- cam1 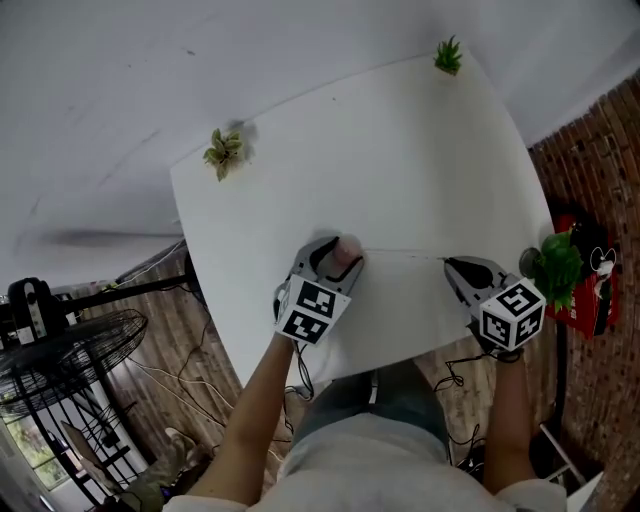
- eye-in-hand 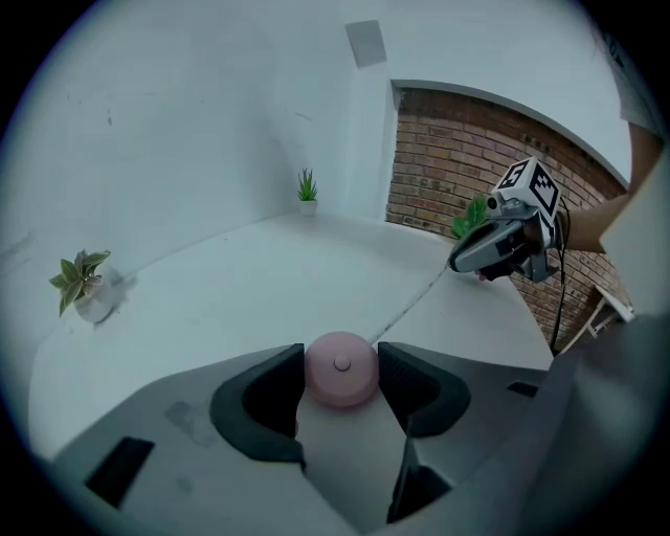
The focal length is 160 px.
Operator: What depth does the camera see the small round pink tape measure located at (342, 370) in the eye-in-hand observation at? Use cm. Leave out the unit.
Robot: 8.2
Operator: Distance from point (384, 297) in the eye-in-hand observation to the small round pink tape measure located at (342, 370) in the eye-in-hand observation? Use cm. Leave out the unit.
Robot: 10.9
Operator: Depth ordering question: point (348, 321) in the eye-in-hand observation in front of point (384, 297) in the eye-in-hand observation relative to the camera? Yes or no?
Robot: yes
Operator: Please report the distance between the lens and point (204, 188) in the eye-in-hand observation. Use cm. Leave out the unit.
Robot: 23.3
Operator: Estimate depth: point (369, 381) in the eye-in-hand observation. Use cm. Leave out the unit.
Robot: 8.1
